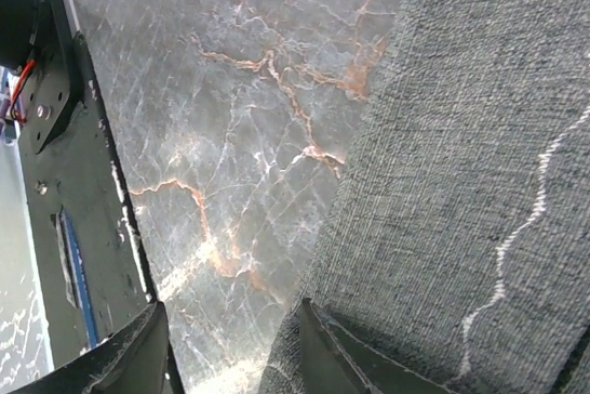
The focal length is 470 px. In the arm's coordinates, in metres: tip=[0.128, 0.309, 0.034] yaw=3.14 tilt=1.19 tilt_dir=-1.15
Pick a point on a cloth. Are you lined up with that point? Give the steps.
Cloth: at (505, 264)
Where the gripper would land if it went straight down: (281, 313)
Gap right in the image ≈ 0.074 m
Gap up in the image ≈ 0.011 m
Image right, in the arm's axes = (cos(yaw), sin(yaw)) = (cos(3.14), sin(3.14)) = (-1.000, 0.002)
Image up, in the arm's axes = (-sin(yaw), cos(yaw)) = (-0.002, -1.000)
Move = gap right · image right + gap up · image up = 0.074 · (-1.000, 0.002) + 0.011 · (-0.002, -1.000) = (-0.074, -0.011) m
New position = tip + move = (0.128, 0.309) + (-0.074, -0.011) = (0.054, 0.298) m
Length of the move = √((-0.074)² + (-0.011)²) = 0.075 m
Lined up (within 0.02 m)? 0.075 ≥ 0.02, so no
